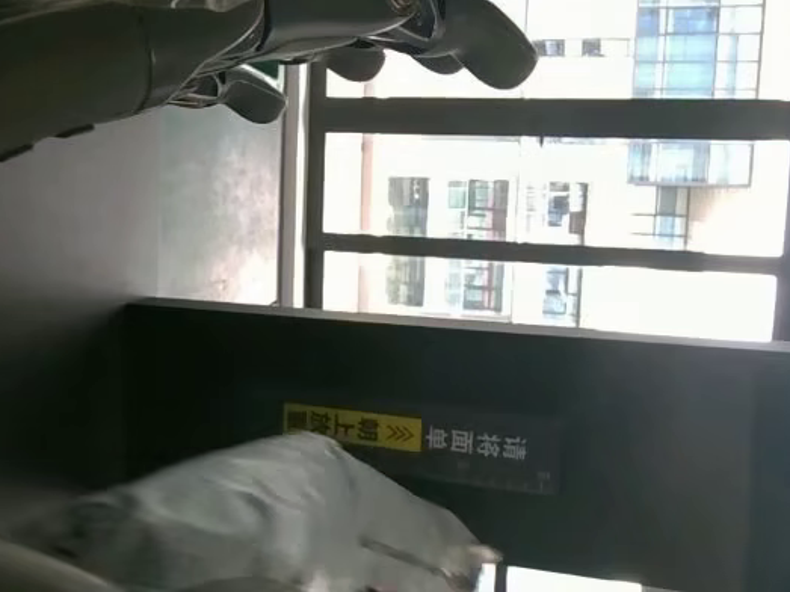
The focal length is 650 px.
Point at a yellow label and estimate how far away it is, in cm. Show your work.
Pixel: (354, 426)
Endpoints: (283, 418), (422, 436)
Size in the image = sqrt((422 - 283)^2 + (436 - 418)^2) = 140 px
Actual size: about 8.8 cm
Distance from the camera = focal length * actual size / size in the image = 650 * 8.8 / 140 = 40.9 cm
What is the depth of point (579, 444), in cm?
38.2
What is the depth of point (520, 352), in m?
0.388
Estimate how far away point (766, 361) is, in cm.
36.3
